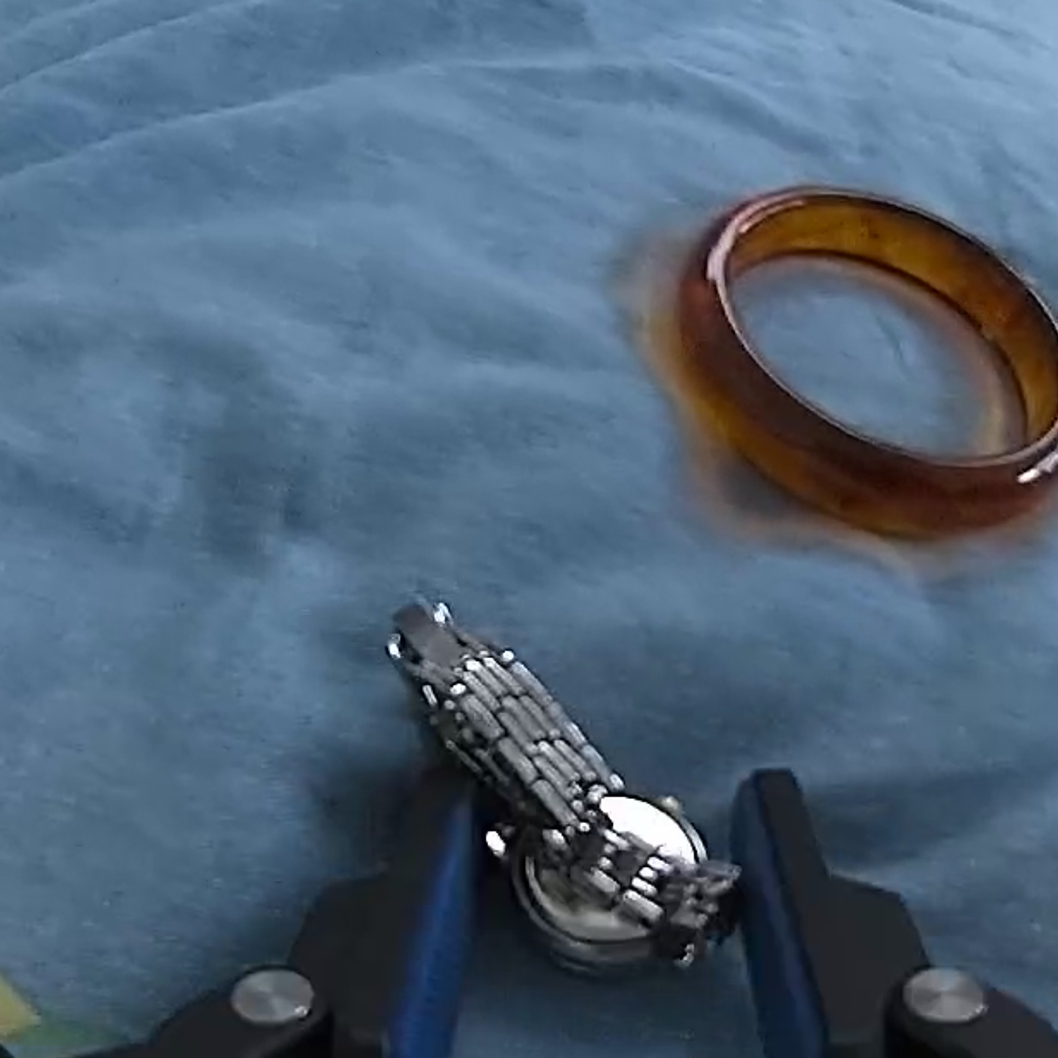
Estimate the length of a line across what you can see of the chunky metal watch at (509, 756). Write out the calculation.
True size ~ 5.1 cm
Edges: (393, 623), (689, 963)
Size in pixels = sqrt((689 - 393)**2 + (963 - 623)**2) = 451 px
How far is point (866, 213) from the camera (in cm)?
19.1
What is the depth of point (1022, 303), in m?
0.185
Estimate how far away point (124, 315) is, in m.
0.149
